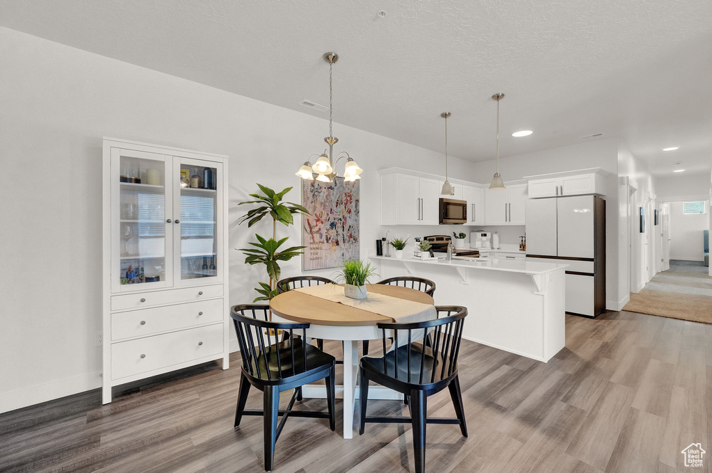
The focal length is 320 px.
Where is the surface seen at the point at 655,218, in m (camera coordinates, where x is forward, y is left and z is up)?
(8.40, -7.82, 0.46)

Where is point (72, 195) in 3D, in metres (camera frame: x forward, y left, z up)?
(2.56, 2.26, 0.32)

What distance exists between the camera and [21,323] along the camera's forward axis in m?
2.38

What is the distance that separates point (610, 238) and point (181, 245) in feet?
19.6

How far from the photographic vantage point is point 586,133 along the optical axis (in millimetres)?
4723

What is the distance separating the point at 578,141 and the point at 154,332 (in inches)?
246

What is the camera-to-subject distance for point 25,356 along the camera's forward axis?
7.86 feet

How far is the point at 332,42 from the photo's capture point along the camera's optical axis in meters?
2.45

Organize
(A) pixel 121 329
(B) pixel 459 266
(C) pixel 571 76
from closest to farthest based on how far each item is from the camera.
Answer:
(A) pixel 121 329, (C) pixel 571 76, (B) pixel 459 266

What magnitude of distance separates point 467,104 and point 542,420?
10.2 feet

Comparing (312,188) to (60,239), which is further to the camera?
(312,188)

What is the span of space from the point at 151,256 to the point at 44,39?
5.95ft

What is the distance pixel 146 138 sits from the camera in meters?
2.88

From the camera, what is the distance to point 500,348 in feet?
11.4

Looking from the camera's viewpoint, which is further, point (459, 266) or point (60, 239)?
point (459, 266)

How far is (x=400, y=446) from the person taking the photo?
6.43ft

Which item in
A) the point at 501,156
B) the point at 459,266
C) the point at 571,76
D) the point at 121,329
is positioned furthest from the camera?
the point at 501,156

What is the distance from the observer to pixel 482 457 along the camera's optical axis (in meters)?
1.86

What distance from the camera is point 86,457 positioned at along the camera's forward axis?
186 centimetres

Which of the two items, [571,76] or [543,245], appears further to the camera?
[543,245]

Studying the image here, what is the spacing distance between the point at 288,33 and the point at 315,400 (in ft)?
9.05

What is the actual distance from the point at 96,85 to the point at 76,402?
2.52 m

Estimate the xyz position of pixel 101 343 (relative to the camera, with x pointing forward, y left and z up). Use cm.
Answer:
(271, 214, -91)
